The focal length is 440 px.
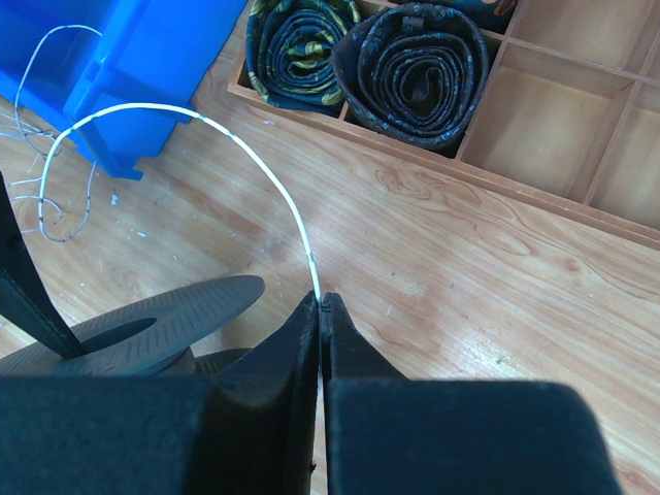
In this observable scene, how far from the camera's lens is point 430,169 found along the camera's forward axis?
13.17 inches

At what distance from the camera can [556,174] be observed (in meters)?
0.31

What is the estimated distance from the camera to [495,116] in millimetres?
322

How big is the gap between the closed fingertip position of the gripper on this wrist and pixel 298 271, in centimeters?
21.9

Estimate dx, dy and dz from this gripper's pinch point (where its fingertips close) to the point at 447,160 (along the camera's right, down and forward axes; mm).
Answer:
(79, -76, 140)

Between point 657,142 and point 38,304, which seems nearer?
point 38,304

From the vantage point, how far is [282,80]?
0.32 metres

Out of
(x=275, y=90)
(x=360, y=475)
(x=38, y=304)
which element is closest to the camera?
(x=360, y=475)

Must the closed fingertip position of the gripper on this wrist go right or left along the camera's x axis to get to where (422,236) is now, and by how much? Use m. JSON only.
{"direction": "right", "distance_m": 0.073}

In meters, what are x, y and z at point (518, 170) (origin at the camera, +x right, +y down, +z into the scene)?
(0.138, -0.057, 0.320)

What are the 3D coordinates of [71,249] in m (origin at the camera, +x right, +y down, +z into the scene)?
(-0.240, 0.001, 0.417)

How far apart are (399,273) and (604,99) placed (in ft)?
0.63

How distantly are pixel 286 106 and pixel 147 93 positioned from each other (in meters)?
0.11

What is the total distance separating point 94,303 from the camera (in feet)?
1.36

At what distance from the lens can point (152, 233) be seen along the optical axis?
39.7cm

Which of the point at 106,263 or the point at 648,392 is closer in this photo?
the point at 648,392

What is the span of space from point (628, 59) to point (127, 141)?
366mm

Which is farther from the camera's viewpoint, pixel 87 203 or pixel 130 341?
pixel 87 203

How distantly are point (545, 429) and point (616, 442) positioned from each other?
0.37 metres

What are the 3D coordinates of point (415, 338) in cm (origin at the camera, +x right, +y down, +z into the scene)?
(6.7, 7.2, 34.8)

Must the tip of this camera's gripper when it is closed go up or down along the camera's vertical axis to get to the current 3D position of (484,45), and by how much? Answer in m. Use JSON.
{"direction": "up", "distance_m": 0.139}

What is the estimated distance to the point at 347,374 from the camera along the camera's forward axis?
0.08m

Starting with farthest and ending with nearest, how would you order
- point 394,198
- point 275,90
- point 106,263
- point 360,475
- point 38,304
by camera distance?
point 106,263, point 394,198, point 275,90, point 38,304, point 360,475

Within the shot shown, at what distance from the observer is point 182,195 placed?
38.9 cm

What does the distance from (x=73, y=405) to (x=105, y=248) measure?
0.42 metres

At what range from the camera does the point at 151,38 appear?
0.30 metres

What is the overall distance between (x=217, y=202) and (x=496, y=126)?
233mm
